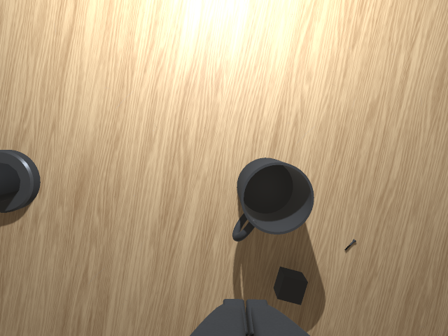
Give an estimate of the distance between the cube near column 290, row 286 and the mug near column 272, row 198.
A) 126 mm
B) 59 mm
A
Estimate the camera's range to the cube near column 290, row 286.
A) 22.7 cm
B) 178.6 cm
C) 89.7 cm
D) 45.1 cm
D
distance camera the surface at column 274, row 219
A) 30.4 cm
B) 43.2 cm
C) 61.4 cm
B
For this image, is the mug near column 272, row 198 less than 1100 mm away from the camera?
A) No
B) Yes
B
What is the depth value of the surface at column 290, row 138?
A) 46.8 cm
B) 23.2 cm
A
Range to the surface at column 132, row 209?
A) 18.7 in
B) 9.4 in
A
